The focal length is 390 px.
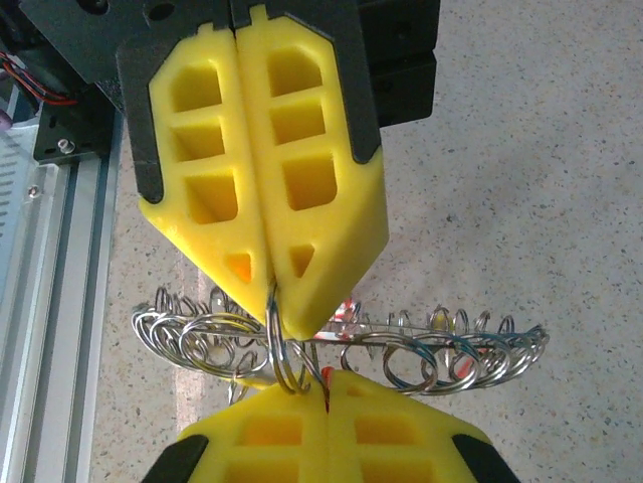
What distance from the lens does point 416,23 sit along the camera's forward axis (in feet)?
0.36

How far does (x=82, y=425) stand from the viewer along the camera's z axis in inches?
10.83

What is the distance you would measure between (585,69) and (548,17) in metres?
0.07

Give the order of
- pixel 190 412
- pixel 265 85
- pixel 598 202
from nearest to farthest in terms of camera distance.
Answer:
1. pixel 265 85
2. pixel 190 412
3. pixel 598 202

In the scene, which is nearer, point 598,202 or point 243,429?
point 243,429

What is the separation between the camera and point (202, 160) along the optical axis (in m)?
0.08

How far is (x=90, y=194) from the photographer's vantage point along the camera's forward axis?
1.154ft

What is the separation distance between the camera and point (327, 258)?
0.245ft

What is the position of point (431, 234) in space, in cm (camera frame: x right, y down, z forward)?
(8.5, -0.8, 30.7)

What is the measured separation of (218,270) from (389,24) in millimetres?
83

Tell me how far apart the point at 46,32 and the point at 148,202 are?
5.8 centimetres

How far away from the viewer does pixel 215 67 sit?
0.268ft

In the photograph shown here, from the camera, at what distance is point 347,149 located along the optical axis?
76mm

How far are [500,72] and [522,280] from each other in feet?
0.66

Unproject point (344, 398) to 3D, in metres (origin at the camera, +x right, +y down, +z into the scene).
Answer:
(0.004, 0.029, 0.076)

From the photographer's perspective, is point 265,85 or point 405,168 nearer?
point 265,85

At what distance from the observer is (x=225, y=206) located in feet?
0.28

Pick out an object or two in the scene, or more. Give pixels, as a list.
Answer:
- keyring [402,338]
